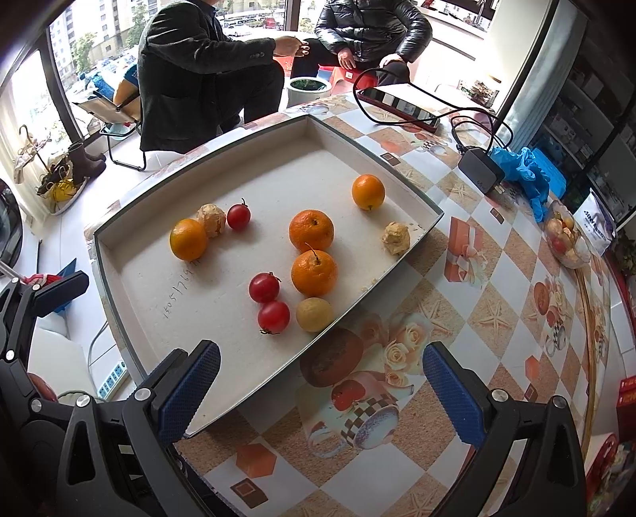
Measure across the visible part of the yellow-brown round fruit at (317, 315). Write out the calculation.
Physical size ≈ 2.8 cm
Opposite edges: (295, 315), (334, 315)
Size in the image = 334 - 295 = 39 px
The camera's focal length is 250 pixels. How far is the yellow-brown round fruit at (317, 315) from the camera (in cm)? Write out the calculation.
Distance from the camera = focal length · physical size / size in the image = 250 · 2.8 / 39 = 17.9 cm
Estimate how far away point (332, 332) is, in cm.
19.1
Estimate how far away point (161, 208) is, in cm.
21.7
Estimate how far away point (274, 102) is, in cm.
71.1
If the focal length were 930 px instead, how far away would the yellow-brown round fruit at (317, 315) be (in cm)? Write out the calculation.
Distance from the camera = focal length · physical size / size in the image = 930 · 2.8 / 39 = 66.8 cm
